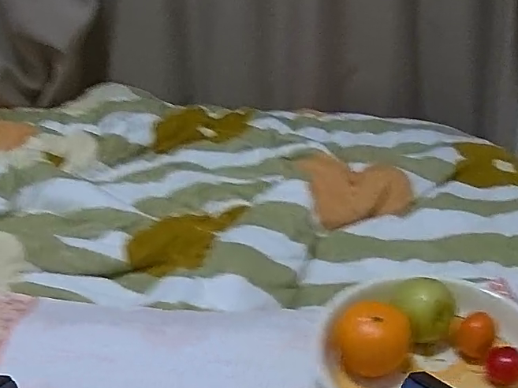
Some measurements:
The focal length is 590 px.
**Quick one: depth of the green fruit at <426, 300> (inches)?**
Depth: 17 inches.

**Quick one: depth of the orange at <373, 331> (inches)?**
Depth: 16 inches.

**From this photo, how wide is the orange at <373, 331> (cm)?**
Approximately 6 centimeters.

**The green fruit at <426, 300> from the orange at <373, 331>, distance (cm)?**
They're about 6 centimeters apart.

